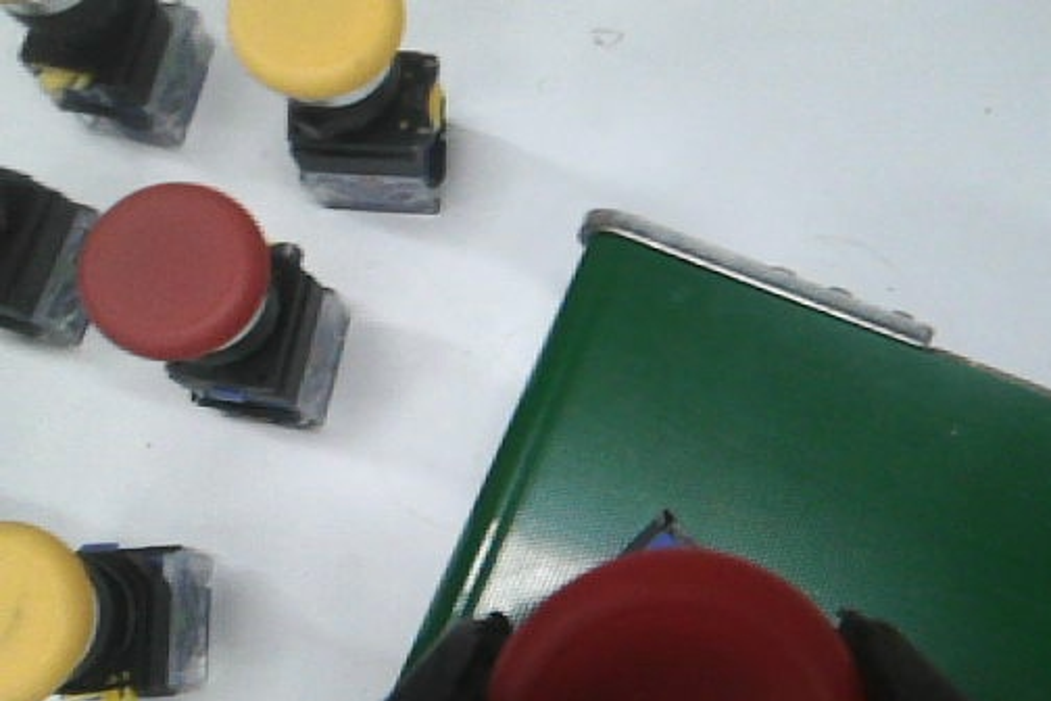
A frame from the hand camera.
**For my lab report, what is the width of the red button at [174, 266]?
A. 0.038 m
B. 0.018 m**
A

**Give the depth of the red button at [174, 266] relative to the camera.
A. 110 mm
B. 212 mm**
B

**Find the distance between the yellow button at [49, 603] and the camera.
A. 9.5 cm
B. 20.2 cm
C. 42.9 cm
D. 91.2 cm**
B

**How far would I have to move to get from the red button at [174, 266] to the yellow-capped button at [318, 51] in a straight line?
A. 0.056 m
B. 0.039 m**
A

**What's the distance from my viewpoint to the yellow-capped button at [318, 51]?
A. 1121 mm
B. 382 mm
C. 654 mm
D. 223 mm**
D

